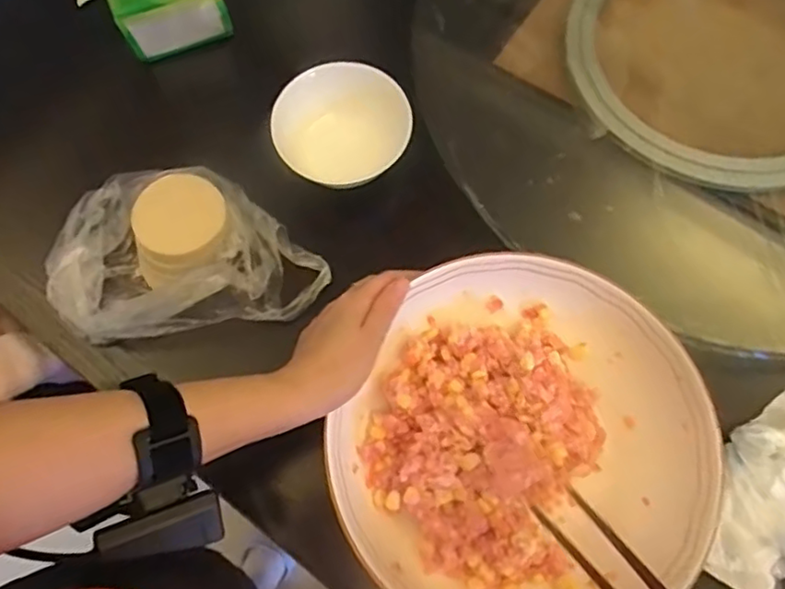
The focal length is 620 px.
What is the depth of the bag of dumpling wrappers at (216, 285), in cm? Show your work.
Edges: (45, 296), (325, 260)
Real size ≈ 24.1 cm
Apparent size = √((325 - 45)² + (296 - 260)²) = 282 px
Distance from the camera = focal length · real size / apparent size = 620 · 24.1 / 282 = 53.0 cm
